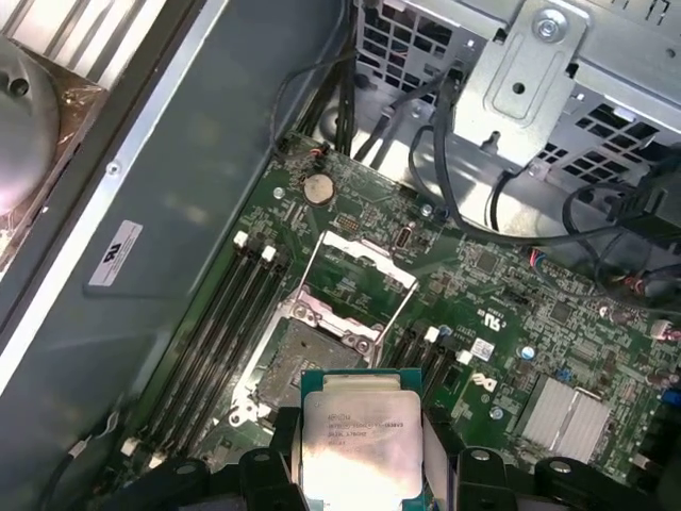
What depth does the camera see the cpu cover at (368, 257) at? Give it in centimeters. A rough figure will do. 28 cm
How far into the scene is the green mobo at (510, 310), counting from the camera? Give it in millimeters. 279 mm
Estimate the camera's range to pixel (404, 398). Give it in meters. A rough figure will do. 0.15 m
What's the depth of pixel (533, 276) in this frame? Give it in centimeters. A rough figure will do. 28 cm
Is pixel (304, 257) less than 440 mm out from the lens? Yes
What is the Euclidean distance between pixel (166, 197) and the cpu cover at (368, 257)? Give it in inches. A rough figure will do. 5 in
